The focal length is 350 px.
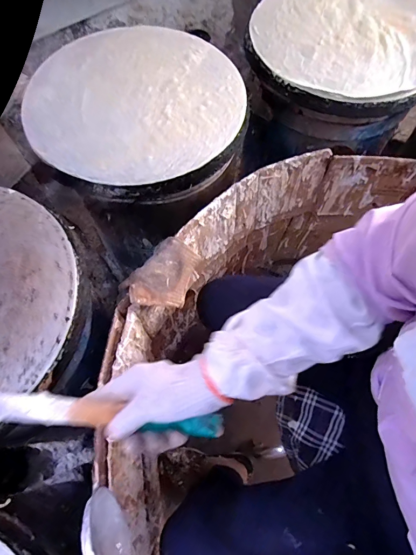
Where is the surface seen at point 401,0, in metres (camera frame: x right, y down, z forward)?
(0.383, -0.546, 0.685)

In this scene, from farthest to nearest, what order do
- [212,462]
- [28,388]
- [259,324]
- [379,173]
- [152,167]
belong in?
[212,462] > [379,173] > [152,167] > [28,388] > [259,324]

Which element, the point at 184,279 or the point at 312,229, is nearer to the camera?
the point at 184,279

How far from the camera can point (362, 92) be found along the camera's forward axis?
0.618 metres

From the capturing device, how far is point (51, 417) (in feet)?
1.284

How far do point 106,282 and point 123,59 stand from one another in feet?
2.376

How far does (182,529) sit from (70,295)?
37.2cm

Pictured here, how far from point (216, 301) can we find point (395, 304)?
414 millimetres

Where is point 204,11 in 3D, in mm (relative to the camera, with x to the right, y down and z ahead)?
(-12, -883, 1151)

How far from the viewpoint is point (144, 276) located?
0.557 meters

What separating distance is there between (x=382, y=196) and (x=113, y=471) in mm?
748

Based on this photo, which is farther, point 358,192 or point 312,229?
point 312,229

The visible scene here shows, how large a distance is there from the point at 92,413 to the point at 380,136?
75.3cm

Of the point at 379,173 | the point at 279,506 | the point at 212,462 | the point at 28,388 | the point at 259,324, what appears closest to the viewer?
the point at 259,324

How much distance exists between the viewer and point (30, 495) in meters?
0.554

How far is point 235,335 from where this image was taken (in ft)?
1.203

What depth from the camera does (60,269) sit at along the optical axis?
0.482 metres

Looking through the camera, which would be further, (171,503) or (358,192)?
(171,503)

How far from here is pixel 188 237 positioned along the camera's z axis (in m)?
0.592

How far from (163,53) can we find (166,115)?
16.0cm

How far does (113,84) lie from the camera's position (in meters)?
0.608

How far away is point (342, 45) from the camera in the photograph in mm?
645

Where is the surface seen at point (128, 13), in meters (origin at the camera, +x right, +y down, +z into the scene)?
(-0.240, -0.798, 1.047)
